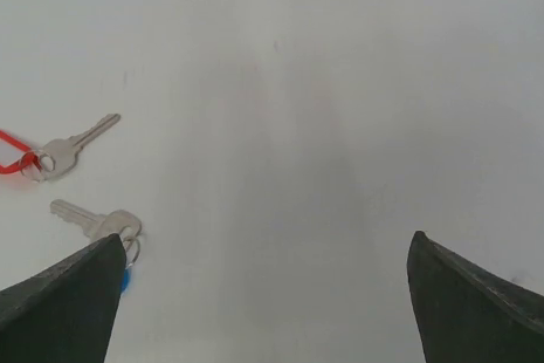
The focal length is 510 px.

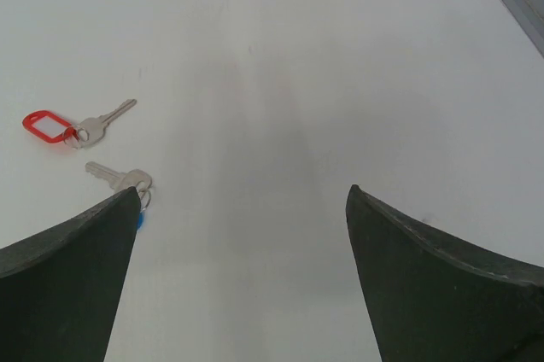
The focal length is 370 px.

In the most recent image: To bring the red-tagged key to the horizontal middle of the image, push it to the right.
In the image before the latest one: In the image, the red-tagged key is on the left.
